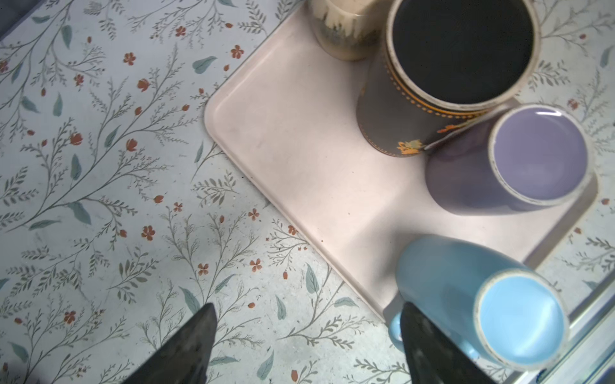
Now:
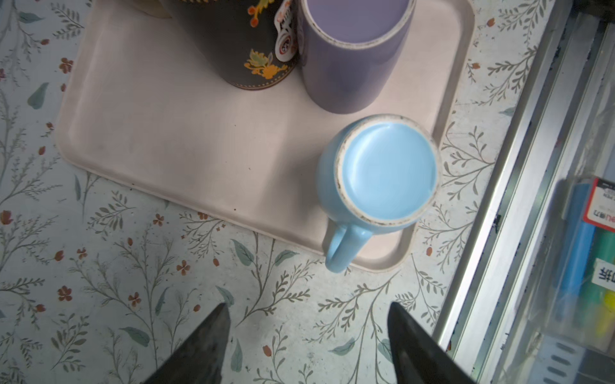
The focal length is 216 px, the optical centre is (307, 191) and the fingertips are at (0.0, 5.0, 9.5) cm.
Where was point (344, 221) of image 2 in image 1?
[457, 332]
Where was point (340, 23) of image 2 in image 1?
[508, 167]
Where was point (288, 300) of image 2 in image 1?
[332, 341]
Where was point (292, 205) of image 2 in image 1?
[372, 264]
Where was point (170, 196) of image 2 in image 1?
[275, 200]
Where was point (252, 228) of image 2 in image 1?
[330, 264]
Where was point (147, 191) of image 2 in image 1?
[258, 186]
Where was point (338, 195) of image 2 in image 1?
[472, 317]
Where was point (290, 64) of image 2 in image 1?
[424, 150]
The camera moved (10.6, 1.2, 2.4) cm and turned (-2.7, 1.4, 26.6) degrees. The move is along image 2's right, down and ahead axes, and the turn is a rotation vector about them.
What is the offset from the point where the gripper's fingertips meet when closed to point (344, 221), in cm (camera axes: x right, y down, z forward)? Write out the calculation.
Same point in image 1: (457, 332)
Lens distortion: small
Without the rotation = (457, 332) rotated by (2.7, -1.4, -26.6) degrees = (489, 239)
Parallax in x = 489 - 344 = 145 px
Pixels from centre = 489 - 307 = 182 px
Depth = (focal length · move right - pixels from centre · move ahead) / parallax = (216 · 10.6 - 182 · 2.4) / 145 = (2289.6 - 436.8) / 145 = 1852.8 / 145 = 12.8 cm
Right of the camera ≈ 2.2 cm
Down from the camera ≈ 1.6 cm
From the fingertips = (right, down, depth) - fingertips = (2.2, 1.6, 12.8) - (0.0, 5.0, 9.5) = (2.2, -3.4, 3.3) cm
Is that point where the fingertips would close? no
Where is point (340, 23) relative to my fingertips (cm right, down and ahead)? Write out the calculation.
Same point in image 1: (508, 167)
Lens distortion: small
Without the rotation = (508, 167) rotated by (2.7, -1.4, -26.6) degrees = (468, 71)
Parallax in x = 468 - 340 = 128 px
Pixels from centre = 468 - 307 = 161 px
Depth = (focal length · move right - pixels from centre · move ahead) / parallax = (216 · 10.6 - 161 · 2.4) / 128 = (2289.6 - 386.4) / 128 = 1903.2 / 128 = 14.9 cm
Right of the camera ≈ 2.3 cm
Down from the camera ≈ -10.9 cm
From the fingertips = (right, down, depth) - fingertips = (2.3, -10.9, 14.9) - (0.0, 5.0, 9.5) = (2.3, -15.9, 5.4) cm
Is that point where the fingertips would close? no
